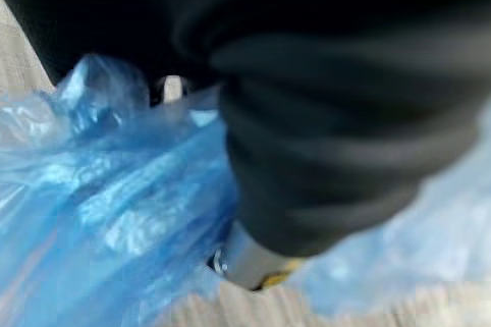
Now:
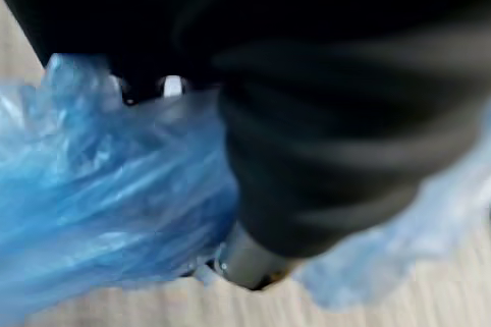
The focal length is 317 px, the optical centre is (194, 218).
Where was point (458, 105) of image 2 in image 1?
on the gripper
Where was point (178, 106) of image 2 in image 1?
moved
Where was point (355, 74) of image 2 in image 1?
on the gripper
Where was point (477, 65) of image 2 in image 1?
on the gripper
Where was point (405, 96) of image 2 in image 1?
on the gripper
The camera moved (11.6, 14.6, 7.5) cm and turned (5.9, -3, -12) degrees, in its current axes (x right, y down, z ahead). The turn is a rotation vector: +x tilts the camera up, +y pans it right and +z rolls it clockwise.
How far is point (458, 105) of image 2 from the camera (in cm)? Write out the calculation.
In image 1: it moves with the camera, so can't triangulate
Depth ≈ 5.0 cm
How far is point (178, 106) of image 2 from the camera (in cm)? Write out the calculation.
In image 1: it moved, so can't triangulate
Depth ≈ 10.0 cm
